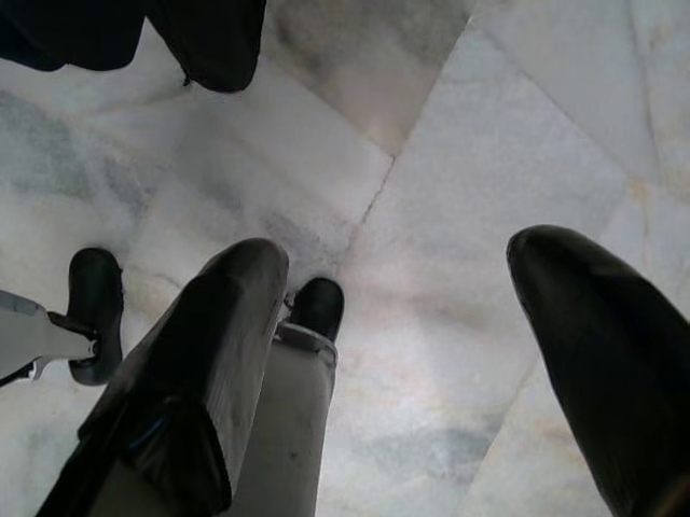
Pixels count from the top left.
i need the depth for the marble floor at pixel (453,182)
60 cm

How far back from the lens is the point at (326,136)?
59 cm

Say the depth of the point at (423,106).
59 cm

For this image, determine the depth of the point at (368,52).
58 cm

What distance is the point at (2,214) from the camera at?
58 cm

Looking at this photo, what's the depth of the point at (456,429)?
63 cm

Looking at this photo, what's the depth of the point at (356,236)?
60 cm

